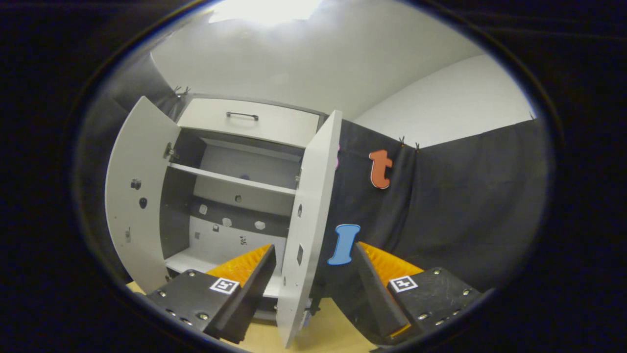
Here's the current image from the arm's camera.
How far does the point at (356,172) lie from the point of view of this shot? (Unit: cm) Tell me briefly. Estimated at 89.7 cm.
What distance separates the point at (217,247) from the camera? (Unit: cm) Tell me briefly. Roughly 58.8 cm from the viewpoint.
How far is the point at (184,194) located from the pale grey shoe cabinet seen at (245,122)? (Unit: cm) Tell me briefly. Estimated: 46.2 cm.
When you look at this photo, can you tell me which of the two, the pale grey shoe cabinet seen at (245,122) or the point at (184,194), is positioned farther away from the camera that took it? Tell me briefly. The point at (184,194).
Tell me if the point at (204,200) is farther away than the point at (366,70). No.
